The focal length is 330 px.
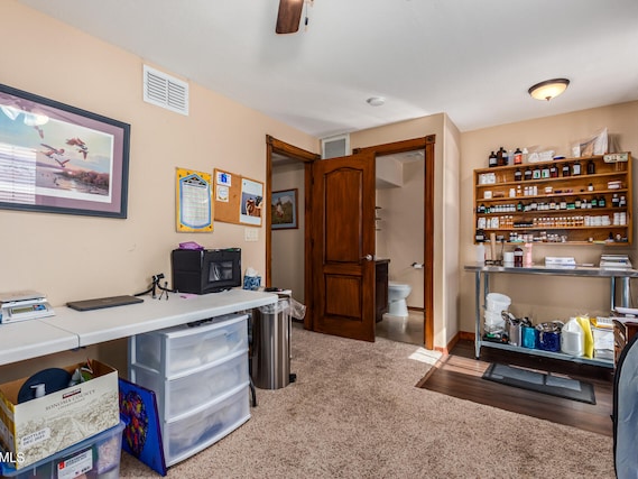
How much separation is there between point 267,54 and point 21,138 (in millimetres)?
1534

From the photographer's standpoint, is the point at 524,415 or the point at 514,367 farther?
the point at 514,367

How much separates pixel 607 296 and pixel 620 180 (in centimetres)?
108

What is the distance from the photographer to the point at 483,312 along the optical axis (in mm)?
3754

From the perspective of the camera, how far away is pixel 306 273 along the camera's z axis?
4146mm

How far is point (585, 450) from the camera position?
1.89m

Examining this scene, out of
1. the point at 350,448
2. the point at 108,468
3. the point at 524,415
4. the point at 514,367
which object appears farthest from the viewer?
the point at 514,367

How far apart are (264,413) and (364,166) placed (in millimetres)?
2656

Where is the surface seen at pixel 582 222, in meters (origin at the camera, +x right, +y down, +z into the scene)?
(2.50, -0.16, 3.30)

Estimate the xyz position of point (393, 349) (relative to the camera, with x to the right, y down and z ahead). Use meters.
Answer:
(0.75, 1.13, 3.47)

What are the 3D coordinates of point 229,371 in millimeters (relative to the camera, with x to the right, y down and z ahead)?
(-524, 766, 1914)

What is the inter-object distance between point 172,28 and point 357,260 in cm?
267

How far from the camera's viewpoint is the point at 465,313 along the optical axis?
396 cm

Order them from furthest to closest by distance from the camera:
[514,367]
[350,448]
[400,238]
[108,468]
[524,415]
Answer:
[400,238], [514,367], [524,415], [350,448], [108,468]

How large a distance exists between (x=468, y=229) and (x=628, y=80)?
1.80 meters

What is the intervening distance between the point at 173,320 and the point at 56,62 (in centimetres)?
167

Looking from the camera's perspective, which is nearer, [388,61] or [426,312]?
[388,61]

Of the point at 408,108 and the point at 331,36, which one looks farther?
the point at 408,108

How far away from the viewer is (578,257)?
338 centimetres

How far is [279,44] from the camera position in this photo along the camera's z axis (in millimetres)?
2144

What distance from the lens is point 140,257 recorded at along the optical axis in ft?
7.49

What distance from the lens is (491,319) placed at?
3.41m

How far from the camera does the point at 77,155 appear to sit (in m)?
1.94
